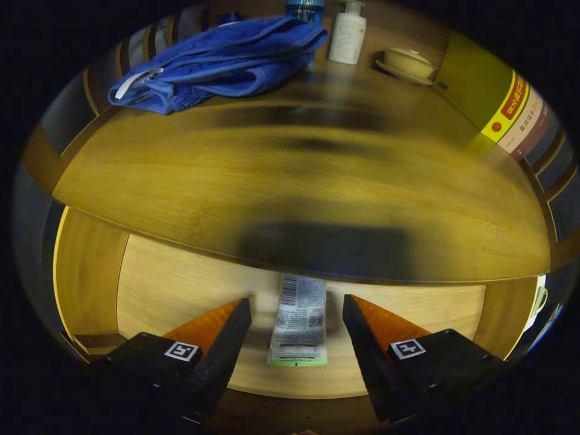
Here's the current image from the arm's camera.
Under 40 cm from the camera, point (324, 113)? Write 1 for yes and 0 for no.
1

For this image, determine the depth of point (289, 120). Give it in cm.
around 19.9 cm

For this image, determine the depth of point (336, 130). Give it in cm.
around 19.1 cm

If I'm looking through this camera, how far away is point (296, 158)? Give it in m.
around 0.175 m

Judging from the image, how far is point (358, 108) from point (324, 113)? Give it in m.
around 0.055 m

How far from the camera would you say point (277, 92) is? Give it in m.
around 0.229 m

